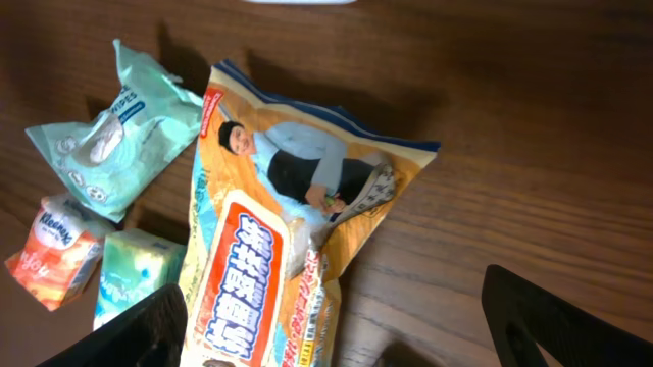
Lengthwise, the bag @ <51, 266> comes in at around 0.072 m.
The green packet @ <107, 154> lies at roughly 0.204 m from the camera.
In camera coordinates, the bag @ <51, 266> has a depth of 0.230 m.
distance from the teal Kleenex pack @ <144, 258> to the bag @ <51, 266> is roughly 0.081 m
